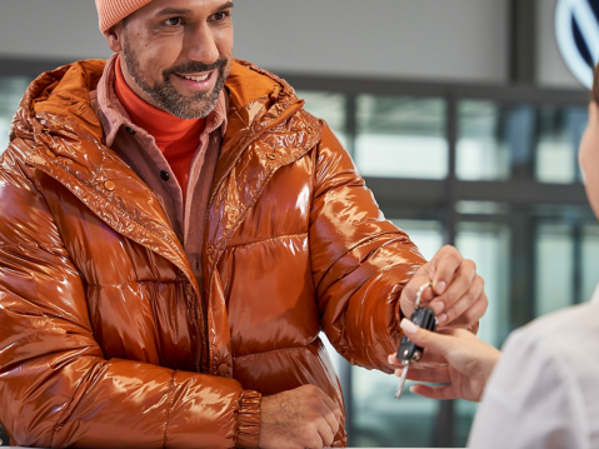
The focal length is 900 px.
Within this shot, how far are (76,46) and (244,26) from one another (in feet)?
4.58

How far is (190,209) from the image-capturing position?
171cm

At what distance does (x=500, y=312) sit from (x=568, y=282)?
0.60 meters

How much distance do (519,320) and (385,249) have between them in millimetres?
5322

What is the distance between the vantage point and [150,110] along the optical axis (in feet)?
5.87

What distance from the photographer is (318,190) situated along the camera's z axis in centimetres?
179

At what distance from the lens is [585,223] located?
686cm

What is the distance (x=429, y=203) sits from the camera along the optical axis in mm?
6501

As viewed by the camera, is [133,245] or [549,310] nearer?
[133,245]

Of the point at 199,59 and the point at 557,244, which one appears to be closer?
the point at 199,59

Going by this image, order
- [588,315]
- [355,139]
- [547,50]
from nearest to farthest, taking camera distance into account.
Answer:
[588,315] < [355,139] < [547,50]

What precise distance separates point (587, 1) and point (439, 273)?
734 centimetres

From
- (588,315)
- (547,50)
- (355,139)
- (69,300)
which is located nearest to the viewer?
(588,315)

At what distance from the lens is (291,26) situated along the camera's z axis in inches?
301

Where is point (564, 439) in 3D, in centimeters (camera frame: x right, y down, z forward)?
(21, 17, 73)

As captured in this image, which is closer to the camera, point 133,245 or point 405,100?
point 133,245

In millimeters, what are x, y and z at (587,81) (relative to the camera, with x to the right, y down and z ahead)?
(2554, -1266, 7966)

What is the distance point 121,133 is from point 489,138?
5228 mm

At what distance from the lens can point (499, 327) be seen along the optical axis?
266 inches

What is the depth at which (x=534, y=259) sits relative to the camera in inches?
265

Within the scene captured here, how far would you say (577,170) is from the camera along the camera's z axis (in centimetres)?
687

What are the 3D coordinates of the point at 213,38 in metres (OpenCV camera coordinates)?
(-0.17, -0.37, 1.79)

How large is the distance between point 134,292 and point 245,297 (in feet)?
0.67
